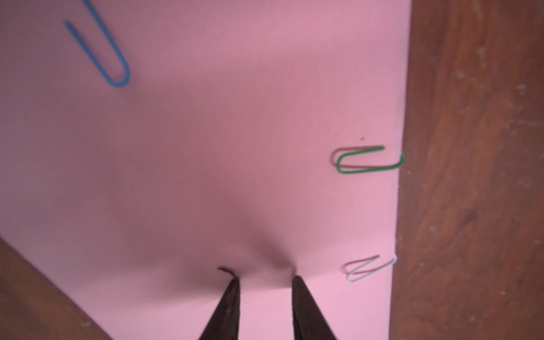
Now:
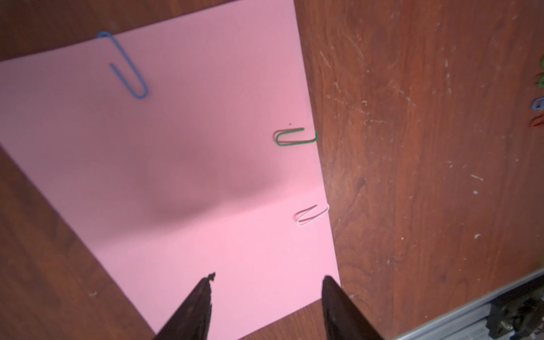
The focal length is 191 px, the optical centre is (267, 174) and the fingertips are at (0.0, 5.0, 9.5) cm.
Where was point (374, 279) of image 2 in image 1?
[446, 336]
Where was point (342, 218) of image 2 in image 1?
[426, 262]
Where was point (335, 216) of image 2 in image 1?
[417, 260]
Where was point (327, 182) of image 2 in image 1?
[417, 214]
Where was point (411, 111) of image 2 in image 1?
out of view
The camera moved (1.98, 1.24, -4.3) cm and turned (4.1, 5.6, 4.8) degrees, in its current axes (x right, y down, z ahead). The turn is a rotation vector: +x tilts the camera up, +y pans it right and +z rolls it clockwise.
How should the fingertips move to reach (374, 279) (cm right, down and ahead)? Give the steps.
Match in image 1: (446, 336)
Lens distortion: small
With the camera's turn undone = (446, 336) rotated by (-4.1, -5.6, -4.8) degrees = (436, 330)
Shift in x = 436 - 374 = 62 px
Pixels from centre = 436 - 267 = 169 px
Depth = (focal length × move right - pixels from centre × move ahead) / shift = (191 × 1.98 - 169 × (-4.3)) / 62 = (378.18 - (-726.7)) / 62 = 1104.88 / 62 = 17.8 cm
Right of the camera ≈ 10.0 cm
Down from the camera ≈ 9.2 cm
From the fingertips = (right, down, depth) - fingertips = (10.0, 9.2, 17.8) - (0.0, 5.0, 9.5) = (10.0, 4.2, 8.3) cm
Between the fingers? no
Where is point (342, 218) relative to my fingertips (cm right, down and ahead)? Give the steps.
Match in image 1: (426, 262)
Lens distortion: small
With the camera's turn undone = (426, 262) rotated by (-4.1, -5.6, -4.8) degrees = (408, 259)
Shift in x = 408 - 342 = 66 px
Pixels from centre = 408 - 267 = 141 px
Depth = (focal length × move right - pixels from centre × move ahead) / shift = (191 × 1.98 - 141 × (-4.3)) / 66 = (378.18 - (-606.3)) / 66 = 984.48 / 66 = 14.9 cm
Right of the camera ≈ 5.8 cm
Down from the camera ≈ 3.2 cm
From the fingertips = (right, down, depth) - fingertips = (5.8, 3.2, 14.9) - (0.0, 5.0, 9.5) = (5.8, -1.8, 5.4) cm
Between the fingers? no
